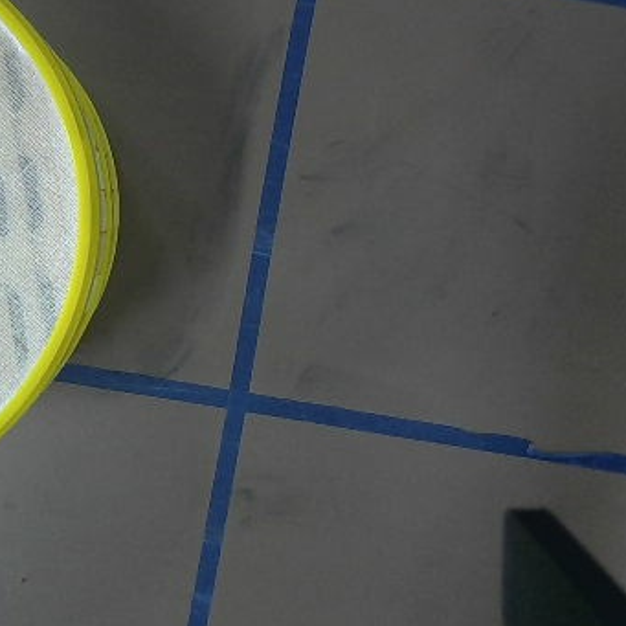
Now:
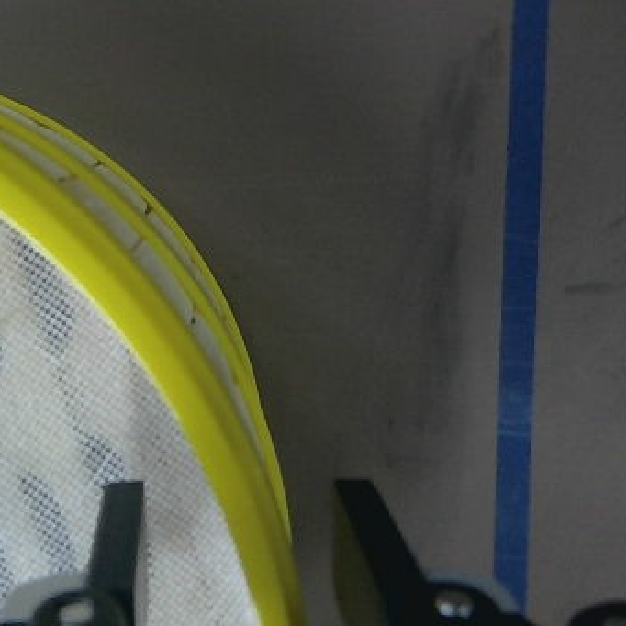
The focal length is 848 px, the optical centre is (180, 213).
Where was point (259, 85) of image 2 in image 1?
[149, 35]
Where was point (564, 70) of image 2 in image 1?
[315, 55]
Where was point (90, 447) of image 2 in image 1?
[23, 158]
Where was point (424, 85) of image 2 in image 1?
[239, 50]
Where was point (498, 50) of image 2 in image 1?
[281, 38]
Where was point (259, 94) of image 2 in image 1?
[148, 40]
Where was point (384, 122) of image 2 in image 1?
[214, 66]
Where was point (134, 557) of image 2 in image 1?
on the gripper
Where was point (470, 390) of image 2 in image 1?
[240, 224]
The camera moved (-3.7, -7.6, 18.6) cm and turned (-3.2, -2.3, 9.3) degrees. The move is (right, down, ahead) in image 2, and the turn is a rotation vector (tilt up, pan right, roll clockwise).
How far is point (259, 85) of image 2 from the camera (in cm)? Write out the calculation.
Same point in image 1: (149, 35)
Lens distortion: small
Corrected for the turn = (149, 35) rotated by (3.2, 2.3, -9.3) degrees = (150, -10)
Parallax in x = 150 - 259 = -109 px
Pixels from centre = 150 - 180 = -30 px
Depth = (focal length * move right - pixels from centre * move ahead) / parallax = (848 * (-3.7) - (-30) * 18.6) / (-109) = (-3137.6 - (-558)) / (-109) = -2579.6 / (-109) = 23.7 cm
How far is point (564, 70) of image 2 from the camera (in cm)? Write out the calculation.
Same point in image 1: (315, 55)
Lens distortion: small
Corrected for the turn = (315, 55) rotated by (3.2, 2.3, -9.3) degrees = (320, -19)
Parallax in x = 320 - 564 = -244 px
Pixels from centre = 320 - 180 = 140 px
Depth = (focal length * move right - pixels from centre * move ahead) / parallax = (848 * (-3.7) - 140 * 18.6) / (-244) = (-3137.6 - 2604) / (-244) = -5741.6 / (-244) = 23.5 cm
